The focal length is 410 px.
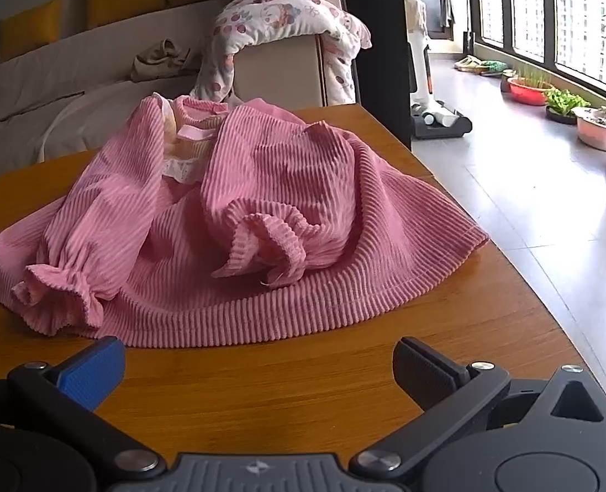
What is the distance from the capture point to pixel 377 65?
55.27 inches

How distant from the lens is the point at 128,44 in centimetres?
142.1

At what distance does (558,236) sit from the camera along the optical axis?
1125 mm

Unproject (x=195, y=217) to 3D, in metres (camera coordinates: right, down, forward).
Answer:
(-0.076, -0.020, 0.285)

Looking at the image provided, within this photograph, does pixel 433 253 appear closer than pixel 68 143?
Yes

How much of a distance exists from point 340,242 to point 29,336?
21.6 centimetres

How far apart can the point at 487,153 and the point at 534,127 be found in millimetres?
547

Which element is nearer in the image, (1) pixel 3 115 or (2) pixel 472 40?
(1) pixel 3 115

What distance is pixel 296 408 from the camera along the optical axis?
18.5 centimetres

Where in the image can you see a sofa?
(32, 100)

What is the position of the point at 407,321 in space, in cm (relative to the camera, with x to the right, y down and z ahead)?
(5.9, 4.2, 22.5)

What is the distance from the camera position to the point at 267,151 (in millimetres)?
373

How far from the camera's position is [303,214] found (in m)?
0.261

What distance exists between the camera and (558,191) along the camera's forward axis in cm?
134.6

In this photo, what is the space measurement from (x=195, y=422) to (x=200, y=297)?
0.082 m

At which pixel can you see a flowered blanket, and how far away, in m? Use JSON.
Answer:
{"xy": [286, 17], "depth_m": 0.864}

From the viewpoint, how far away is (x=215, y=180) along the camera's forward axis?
305 mm

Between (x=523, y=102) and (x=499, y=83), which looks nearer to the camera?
(x=523, y=102)
